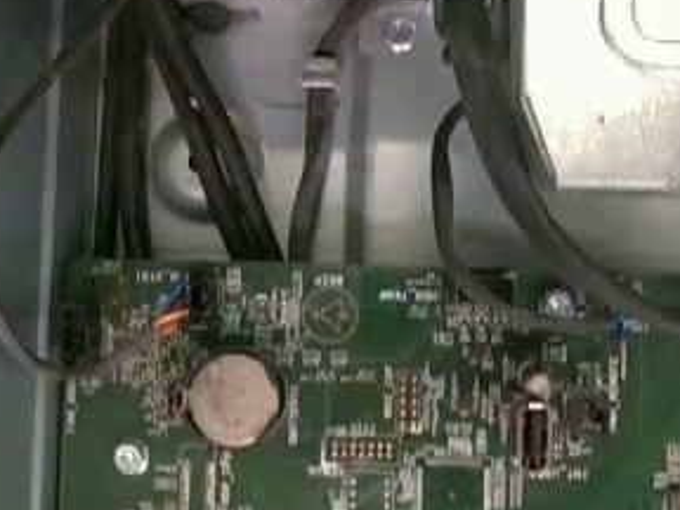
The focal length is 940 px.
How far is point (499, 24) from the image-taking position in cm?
14.3

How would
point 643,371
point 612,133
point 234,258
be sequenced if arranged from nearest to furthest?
point 612,133, point 643,371, point 234,258

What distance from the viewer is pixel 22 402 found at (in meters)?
0.204

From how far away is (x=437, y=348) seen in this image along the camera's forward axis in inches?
8.24

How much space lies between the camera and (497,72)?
0.460ft

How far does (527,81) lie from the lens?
12.8 cm

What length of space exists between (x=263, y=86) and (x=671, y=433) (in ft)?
0.415

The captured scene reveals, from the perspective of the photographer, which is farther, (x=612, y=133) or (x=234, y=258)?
(x=234, y=258)

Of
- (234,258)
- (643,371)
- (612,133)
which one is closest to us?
(612,133)

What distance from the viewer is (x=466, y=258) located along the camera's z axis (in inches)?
8.61

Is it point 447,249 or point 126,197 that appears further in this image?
point 126,197

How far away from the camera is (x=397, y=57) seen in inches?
8.92

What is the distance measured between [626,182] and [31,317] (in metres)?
0.134

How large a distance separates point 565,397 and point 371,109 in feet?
0.269

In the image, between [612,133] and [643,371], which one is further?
[643,371]

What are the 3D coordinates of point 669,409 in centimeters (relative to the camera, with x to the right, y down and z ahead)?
(7.3, 3.4, 20.4)

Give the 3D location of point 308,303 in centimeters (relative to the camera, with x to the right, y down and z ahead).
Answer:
(-0.7, 1.1, 21.2)

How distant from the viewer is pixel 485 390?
20.8cm

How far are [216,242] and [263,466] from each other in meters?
0.056

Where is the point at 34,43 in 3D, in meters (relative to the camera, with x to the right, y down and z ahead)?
(-0.064, -0.045, 0.202)

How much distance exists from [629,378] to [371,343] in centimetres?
5.8

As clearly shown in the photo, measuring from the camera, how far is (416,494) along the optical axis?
0.208 metres

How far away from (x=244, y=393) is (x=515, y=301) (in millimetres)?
63
